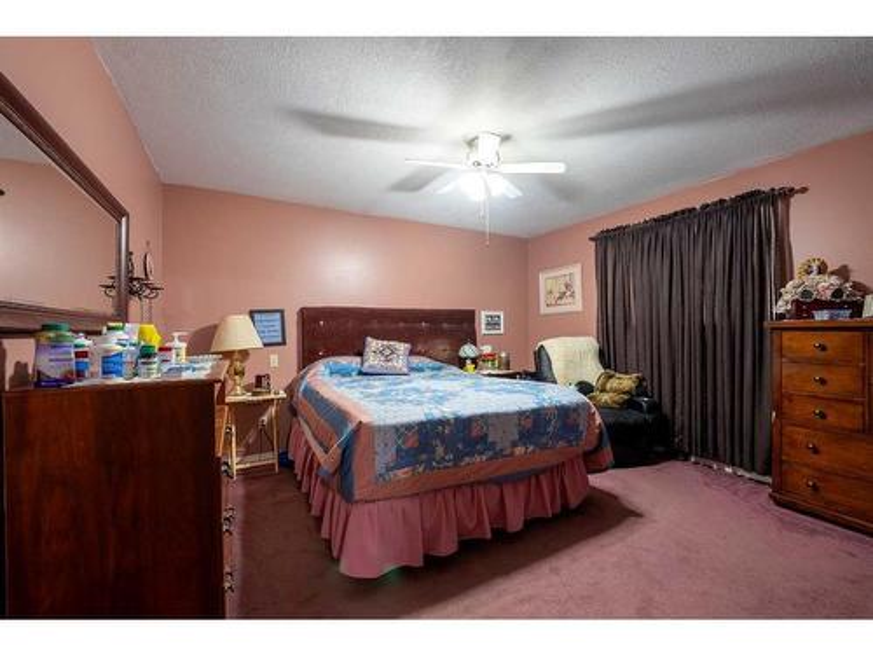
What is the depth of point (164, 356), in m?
1.831
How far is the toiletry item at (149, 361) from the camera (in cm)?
127.8
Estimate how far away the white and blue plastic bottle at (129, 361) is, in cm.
137.5
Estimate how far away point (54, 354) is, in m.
1.060
